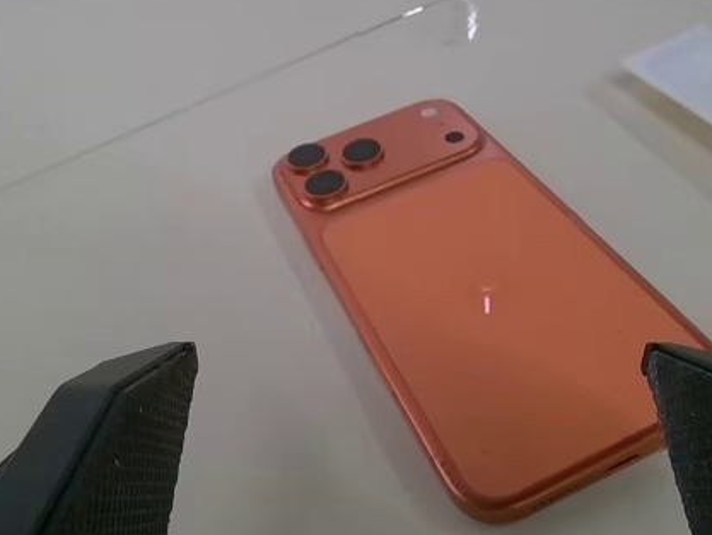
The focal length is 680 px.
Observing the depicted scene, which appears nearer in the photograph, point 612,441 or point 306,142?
point 612,441

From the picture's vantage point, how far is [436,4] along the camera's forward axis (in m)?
0.326

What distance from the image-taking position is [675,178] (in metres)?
0.213

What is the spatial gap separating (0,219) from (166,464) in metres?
0.218

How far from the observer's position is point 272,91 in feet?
0.975

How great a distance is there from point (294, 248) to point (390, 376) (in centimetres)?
7.0

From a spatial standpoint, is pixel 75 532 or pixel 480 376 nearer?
pixel 75 532

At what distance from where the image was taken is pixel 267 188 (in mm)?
249

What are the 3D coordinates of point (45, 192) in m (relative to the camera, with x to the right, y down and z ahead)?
(-0.126, -0.030, 0.275)

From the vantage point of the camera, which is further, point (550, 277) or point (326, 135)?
point (326, 135)

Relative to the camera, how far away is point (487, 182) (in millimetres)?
221

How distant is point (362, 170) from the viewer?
23.5 centimetres

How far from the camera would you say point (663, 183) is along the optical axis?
212 mm

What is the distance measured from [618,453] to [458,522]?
0.038 m

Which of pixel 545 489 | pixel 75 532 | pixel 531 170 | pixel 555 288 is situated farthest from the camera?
pixel 531 170

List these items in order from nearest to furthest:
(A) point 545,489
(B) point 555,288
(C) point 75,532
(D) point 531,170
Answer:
(C) point 75,532
(A) point 545,489
(B) point 555,288
(D) point 531,170

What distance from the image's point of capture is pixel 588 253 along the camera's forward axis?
19.0 centimetres

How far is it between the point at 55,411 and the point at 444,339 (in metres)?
0.119

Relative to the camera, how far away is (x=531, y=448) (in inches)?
5.78

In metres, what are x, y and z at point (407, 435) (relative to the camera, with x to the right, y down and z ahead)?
(0.012, 0.041, 0.163)

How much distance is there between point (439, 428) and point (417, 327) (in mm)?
33

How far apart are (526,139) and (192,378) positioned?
177mm

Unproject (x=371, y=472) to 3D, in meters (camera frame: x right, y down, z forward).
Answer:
(0.004, 0.048, 0.155)
